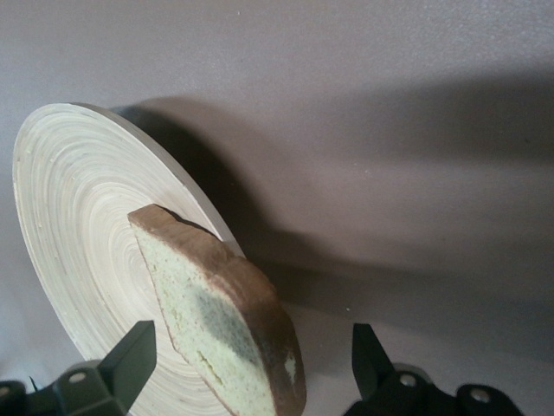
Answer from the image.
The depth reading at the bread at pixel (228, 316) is 15 cm.
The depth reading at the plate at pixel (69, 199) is 29 cm.
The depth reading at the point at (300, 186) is 18 cm.
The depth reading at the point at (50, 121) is 23 cm.
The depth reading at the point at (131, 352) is 13 cm.
